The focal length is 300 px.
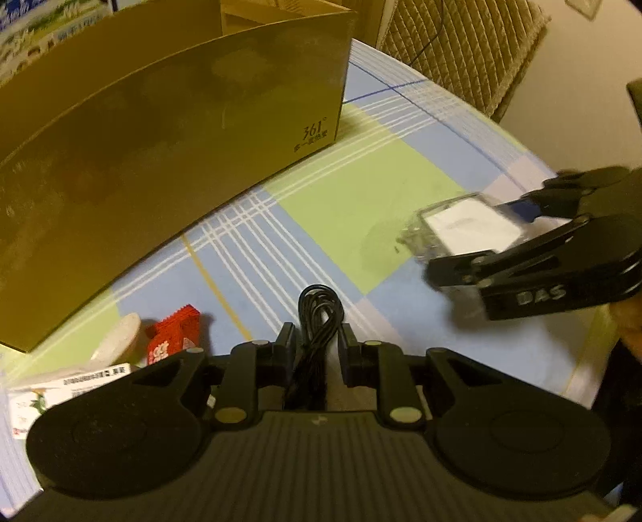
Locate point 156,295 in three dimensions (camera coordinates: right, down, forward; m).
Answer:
(-0.111, 0.026, 0.182)

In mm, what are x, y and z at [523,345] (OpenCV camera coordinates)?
(153, 66, 179)

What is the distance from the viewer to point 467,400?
6.0cm

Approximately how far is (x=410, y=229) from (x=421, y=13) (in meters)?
0.799

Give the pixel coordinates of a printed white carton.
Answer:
(61, 385)

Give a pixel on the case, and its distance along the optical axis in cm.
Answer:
[462,225], 18.4 cm

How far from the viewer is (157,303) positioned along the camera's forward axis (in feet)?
0.588

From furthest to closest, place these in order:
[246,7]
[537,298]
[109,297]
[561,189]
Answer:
[246,7]
[109,297]
[561,189]
[537,298]

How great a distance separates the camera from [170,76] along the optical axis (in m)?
0.110

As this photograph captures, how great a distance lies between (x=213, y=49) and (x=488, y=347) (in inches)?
9.66

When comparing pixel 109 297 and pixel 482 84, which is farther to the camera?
pixel 482 84

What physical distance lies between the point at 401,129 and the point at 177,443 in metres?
0.316

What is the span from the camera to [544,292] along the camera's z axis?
94mm

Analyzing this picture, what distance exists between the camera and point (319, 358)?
15.7 cm

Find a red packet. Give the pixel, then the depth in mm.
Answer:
[174, 340], 140 mm

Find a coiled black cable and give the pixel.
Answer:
(319, 317)

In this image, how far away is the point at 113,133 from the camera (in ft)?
0.360

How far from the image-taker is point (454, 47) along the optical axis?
596 mm

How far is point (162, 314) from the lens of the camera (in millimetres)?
176

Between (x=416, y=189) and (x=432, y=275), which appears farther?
(x=416, y=189)

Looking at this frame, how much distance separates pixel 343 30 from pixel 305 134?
89mm
